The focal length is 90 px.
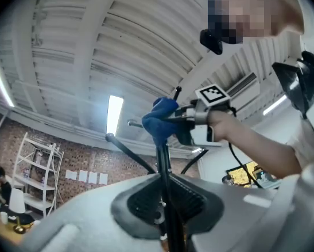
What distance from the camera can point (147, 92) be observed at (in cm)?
157.9

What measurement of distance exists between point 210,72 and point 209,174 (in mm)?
3987

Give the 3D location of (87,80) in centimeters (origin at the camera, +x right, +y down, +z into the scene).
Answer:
(-115.8, -77.1, 115.4)

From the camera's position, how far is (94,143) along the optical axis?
2061mm

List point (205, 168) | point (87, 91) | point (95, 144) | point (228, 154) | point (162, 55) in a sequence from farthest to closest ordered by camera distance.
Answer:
point (205, 168)
point (228, 154)
point (95, 144)
point (87, 91)
point (162, 55)

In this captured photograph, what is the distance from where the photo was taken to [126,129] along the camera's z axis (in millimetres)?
2468

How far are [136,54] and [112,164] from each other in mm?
2455

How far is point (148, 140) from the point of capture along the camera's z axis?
9.832 feet

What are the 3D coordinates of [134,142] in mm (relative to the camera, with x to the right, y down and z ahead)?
(-630, 471, 2365)

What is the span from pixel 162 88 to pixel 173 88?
0.20 meters

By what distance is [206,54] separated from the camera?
40.28 inches

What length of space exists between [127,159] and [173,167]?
1760mm

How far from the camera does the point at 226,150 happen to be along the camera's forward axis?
9.593ft

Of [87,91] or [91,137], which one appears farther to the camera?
[91,137]

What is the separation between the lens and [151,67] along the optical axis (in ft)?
3.98

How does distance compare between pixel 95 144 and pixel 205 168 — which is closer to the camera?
pixel 95 144

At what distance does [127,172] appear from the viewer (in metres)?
2.15
